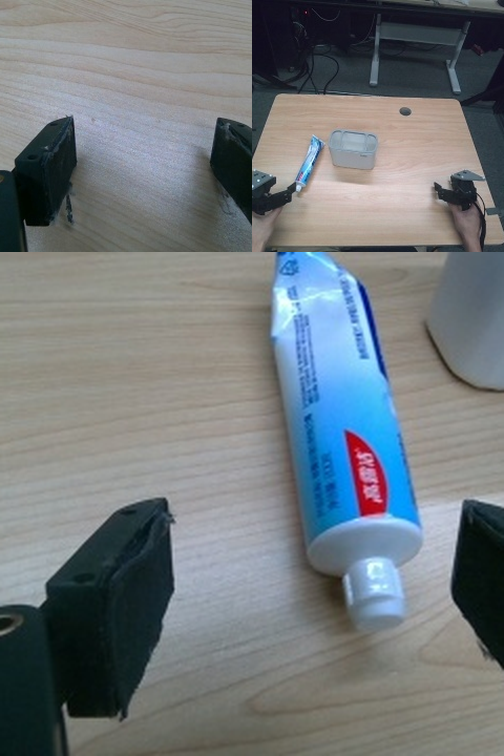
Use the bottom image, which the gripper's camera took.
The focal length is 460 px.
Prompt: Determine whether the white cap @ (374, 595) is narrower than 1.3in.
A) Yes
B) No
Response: A

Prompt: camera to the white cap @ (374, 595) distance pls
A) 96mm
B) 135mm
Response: B

